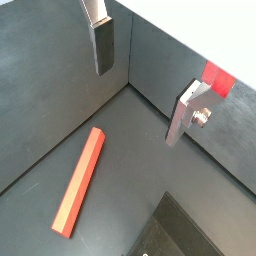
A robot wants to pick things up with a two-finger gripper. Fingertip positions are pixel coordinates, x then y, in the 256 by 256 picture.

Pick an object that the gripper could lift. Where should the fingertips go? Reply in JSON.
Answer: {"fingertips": [[74, 159], [101, 182]]}

